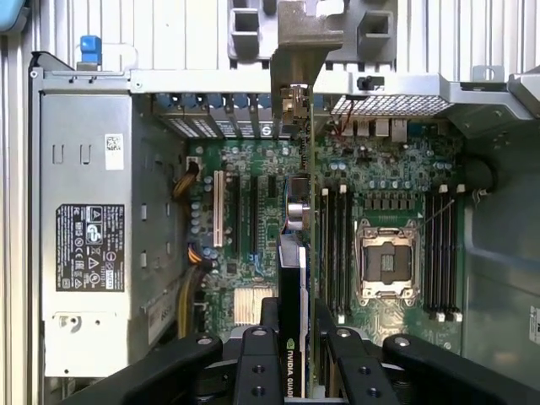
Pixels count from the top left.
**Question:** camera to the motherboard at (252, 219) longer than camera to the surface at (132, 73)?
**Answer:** Yep

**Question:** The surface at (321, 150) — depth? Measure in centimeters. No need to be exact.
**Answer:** That's 39 cm.

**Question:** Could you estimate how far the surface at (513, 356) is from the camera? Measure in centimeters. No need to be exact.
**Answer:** About 31 cm.

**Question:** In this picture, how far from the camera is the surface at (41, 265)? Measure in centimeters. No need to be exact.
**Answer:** Somewhere near 24 cm.

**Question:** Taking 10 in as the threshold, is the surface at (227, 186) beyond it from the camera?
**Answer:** Yep

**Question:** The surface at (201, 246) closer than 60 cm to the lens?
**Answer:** Yep

